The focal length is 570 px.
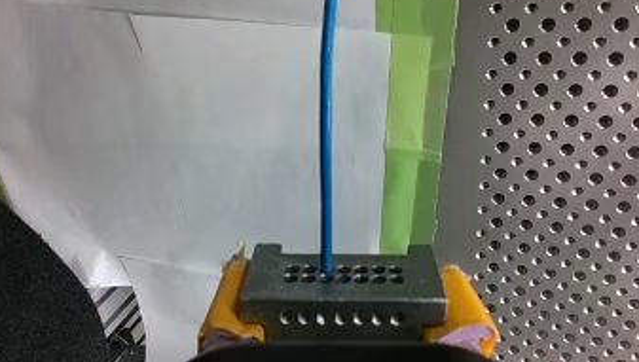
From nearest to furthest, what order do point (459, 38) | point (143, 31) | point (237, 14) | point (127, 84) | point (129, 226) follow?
point (459, 38)
point (237, 14)
point (143, 31)
point (127, 84)
point (129, 226)

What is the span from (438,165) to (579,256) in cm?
12.1

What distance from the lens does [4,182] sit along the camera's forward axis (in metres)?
0.555

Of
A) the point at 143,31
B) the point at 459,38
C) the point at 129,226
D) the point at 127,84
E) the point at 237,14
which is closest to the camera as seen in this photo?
the point at 459,38

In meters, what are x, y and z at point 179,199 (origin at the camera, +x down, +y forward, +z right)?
(0.017, 0.514, -0.125)

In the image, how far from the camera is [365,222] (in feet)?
1.463

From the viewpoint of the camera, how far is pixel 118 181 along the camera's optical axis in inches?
20.56

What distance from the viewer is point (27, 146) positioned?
52.9 centimetres

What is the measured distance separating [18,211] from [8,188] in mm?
25

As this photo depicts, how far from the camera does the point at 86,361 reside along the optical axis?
0.581 m

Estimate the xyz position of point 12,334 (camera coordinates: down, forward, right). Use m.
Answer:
(0.133, 0.501, -0.266)

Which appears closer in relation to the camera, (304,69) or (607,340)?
(304,69)

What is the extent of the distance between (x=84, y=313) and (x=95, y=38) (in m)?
0.279

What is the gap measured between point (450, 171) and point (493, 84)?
6.9cm

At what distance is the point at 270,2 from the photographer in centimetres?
38.8

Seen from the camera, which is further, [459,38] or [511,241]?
[511,241]

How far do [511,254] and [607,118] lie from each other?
120 mm

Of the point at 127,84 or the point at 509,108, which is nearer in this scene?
the point at 509,108

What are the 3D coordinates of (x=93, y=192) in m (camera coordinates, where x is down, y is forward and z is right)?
(0.011, 0.540, -0.210)

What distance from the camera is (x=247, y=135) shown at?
0.449 metres

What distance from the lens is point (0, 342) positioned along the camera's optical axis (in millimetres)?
490

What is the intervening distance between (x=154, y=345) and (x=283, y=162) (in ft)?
1.025

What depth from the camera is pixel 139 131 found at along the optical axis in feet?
1.580
